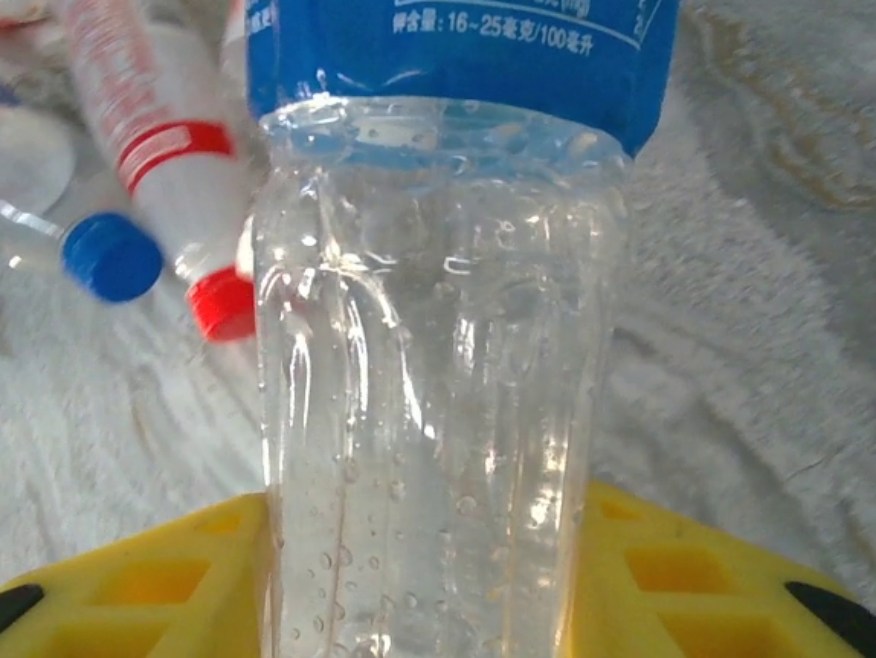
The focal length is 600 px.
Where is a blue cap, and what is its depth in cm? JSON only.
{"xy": [109, 255], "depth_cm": 20.8}
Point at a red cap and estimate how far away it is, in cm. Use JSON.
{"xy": [222, 298], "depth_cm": 20.4}
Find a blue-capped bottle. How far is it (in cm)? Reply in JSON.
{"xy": [25, 183], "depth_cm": 23.4}
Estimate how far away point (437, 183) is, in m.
0.07
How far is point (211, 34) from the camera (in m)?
0.28
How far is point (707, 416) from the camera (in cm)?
17.1
